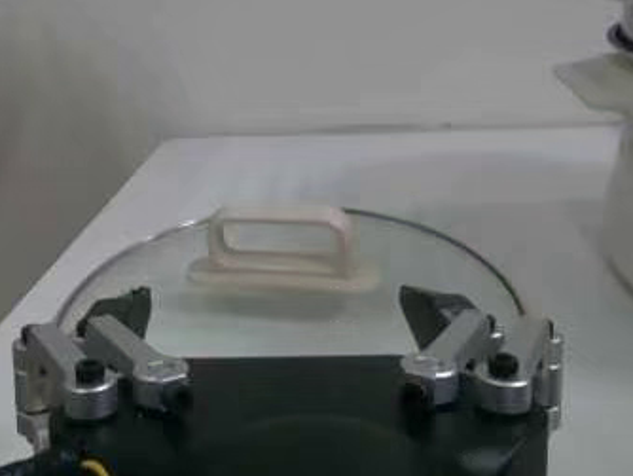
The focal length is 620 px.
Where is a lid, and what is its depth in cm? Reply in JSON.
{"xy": [273, 283], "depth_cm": 37.3}
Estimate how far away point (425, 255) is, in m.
0.436
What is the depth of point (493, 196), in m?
0.523
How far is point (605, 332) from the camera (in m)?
0.345
